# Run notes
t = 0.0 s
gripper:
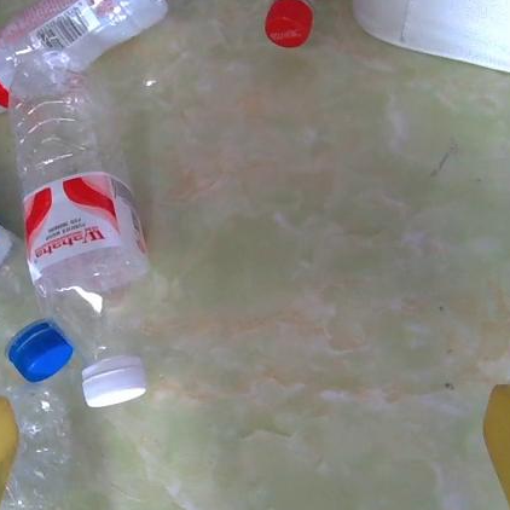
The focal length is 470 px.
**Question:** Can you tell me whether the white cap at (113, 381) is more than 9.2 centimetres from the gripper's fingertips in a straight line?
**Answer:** Yes.

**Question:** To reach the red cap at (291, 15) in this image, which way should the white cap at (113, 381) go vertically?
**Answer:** Up.

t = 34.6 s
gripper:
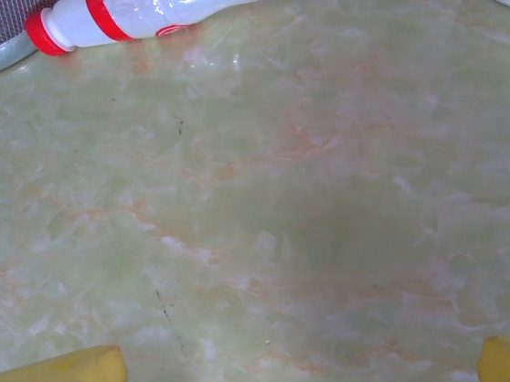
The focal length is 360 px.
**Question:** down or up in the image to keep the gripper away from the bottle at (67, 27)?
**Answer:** Down.

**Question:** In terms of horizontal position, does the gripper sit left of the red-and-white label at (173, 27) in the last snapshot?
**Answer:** No.

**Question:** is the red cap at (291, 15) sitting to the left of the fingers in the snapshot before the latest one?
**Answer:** No.

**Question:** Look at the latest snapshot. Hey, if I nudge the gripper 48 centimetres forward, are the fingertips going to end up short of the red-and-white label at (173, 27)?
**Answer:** No.

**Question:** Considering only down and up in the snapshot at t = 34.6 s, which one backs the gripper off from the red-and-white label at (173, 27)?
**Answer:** Down.

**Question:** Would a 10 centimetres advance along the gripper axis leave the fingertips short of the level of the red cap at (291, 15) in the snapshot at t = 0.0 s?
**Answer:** Yes.

